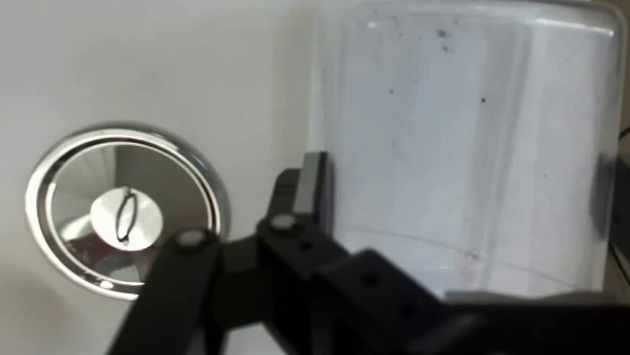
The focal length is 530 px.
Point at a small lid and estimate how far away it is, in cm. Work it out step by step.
Location: (124, 188)
Opposite edges: (46, 256), (194, 151)
Size in the image = √((194 - 46)² + (256 - 151)²) = 181 px
Physical size ≈ 9.8 cm
Distance = focal length · physical size / size in the image = 530 · 9.8 / 181 = 28.7 cm
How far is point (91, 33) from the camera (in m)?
0.25
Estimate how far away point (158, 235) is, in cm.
27.8
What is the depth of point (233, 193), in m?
0.28
